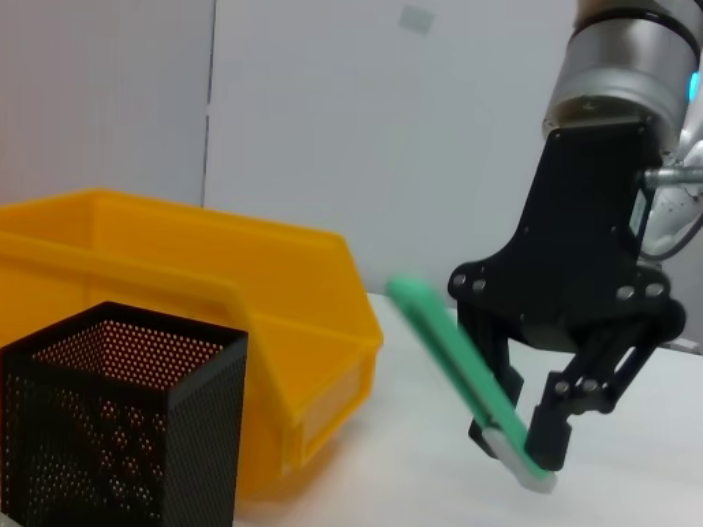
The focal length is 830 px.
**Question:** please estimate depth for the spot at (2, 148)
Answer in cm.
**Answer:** 55.5

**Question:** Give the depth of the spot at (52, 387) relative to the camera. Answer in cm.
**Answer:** 30.2

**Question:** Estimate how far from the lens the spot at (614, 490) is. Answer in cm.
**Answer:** 48.9

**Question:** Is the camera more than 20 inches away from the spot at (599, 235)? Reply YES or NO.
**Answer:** NO

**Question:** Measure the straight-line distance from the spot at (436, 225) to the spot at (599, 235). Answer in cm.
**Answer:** 50.9

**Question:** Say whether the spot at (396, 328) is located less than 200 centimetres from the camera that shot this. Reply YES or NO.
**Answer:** YES

